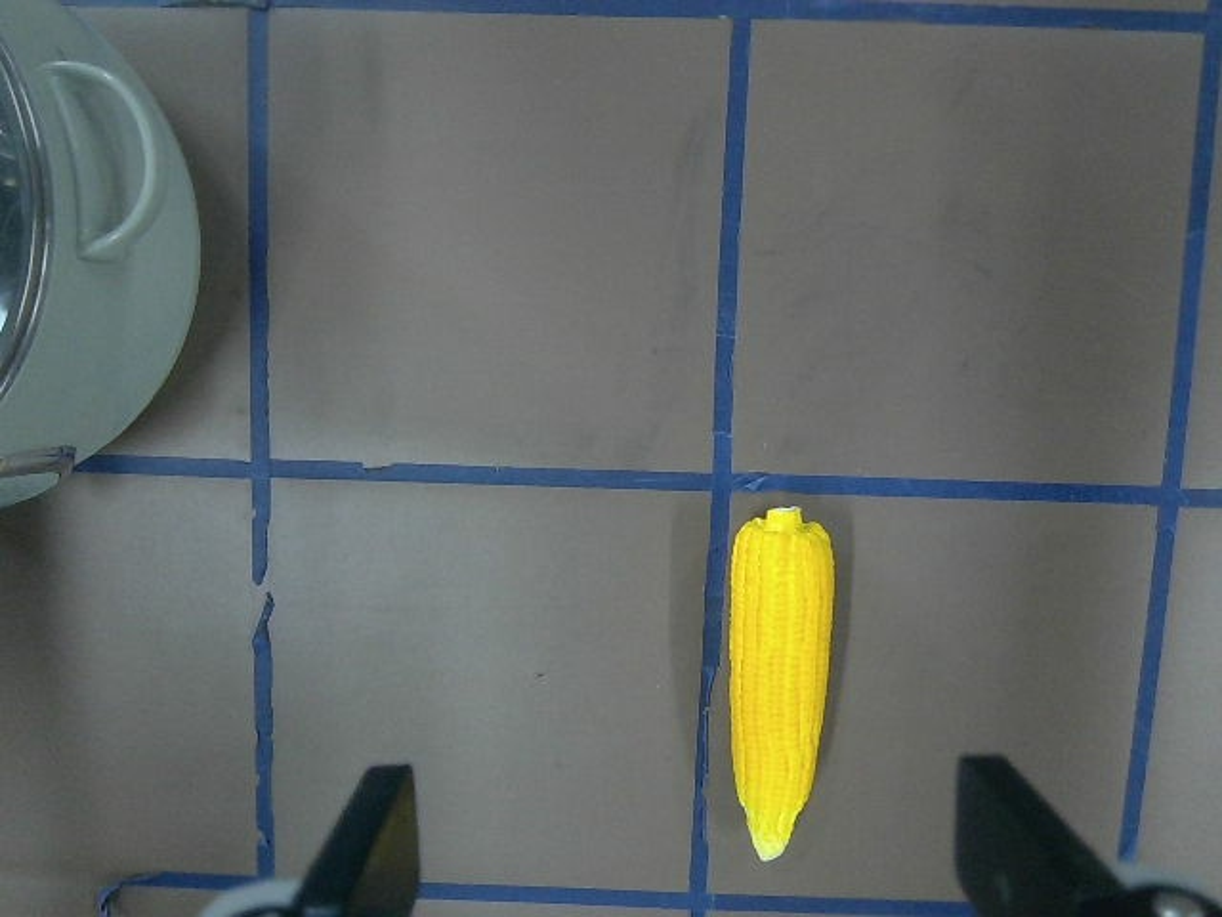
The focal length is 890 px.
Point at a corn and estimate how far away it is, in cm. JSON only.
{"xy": [783, 583], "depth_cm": 42.5}
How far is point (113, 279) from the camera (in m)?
0.353
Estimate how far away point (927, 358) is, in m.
0.454
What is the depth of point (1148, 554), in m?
0.466
